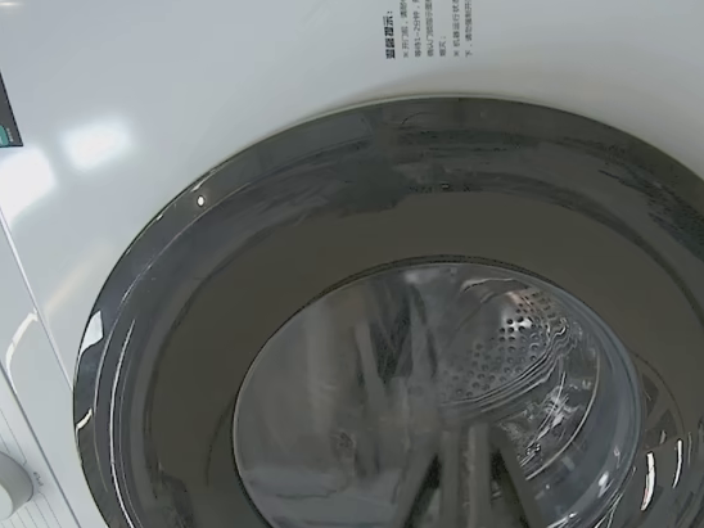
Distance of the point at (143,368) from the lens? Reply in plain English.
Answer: From the viewpoint of this photo, the point at (143,368) is 0.405 meters away.
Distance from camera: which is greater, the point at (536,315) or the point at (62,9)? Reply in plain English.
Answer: Of the point at (536,315) and the point at (62,9), the more remote from the camera is the point at (536,315).
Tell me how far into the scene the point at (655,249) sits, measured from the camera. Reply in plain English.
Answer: The point at (655,249) has a depth from the camera of 0.353 meters.
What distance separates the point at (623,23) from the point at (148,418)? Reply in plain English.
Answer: The point at (623,23) and the point at (148,418) sit about 0.370 meters from each other.
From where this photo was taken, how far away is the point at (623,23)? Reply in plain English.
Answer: The estimated depth of the point at (623,23) from the camera is 0.334 meters.
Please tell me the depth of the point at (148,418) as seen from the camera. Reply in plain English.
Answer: The point at (148,418) sits 0.425 meters from the camera.
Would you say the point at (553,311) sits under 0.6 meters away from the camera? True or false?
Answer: True.
